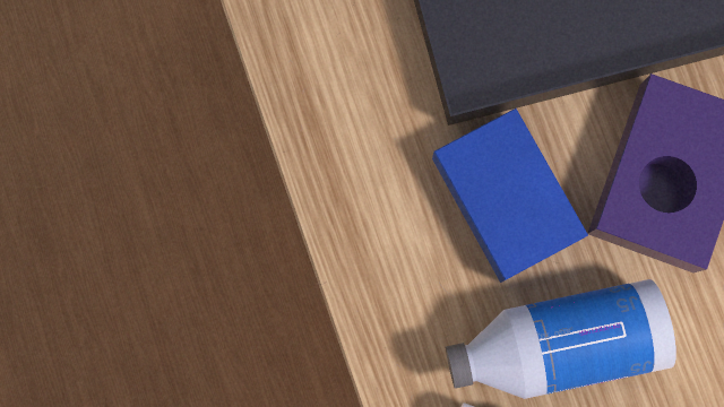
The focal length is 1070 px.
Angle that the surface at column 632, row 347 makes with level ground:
21°
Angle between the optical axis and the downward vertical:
8°
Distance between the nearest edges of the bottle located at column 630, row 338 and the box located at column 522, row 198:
2 centimeters
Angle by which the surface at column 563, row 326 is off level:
23°
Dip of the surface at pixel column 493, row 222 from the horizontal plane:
0°
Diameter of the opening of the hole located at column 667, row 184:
4 centimeters
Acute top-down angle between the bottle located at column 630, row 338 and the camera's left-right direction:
12°
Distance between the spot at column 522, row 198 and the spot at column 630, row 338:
12 centimeters
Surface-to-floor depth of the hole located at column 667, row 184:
3 centimeters
